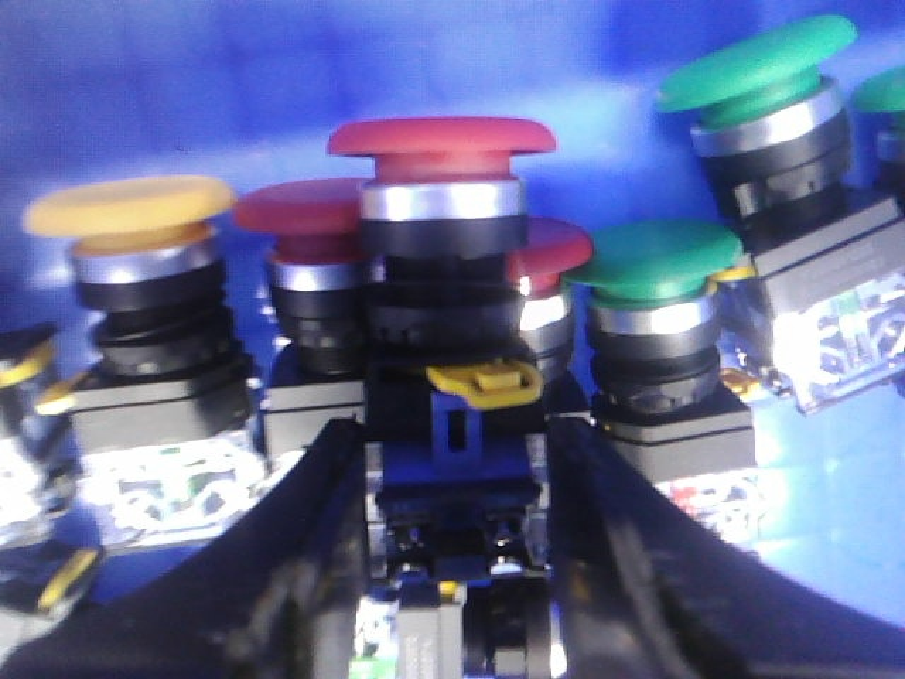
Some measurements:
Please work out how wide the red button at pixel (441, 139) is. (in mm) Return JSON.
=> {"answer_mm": 10}
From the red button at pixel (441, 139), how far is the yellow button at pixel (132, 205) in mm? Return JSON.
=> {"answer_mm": 59}
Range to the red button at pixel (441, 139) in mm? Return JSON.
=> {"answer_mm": 112}
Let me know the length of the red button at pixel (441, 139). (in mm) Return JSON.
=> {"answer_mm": 39}
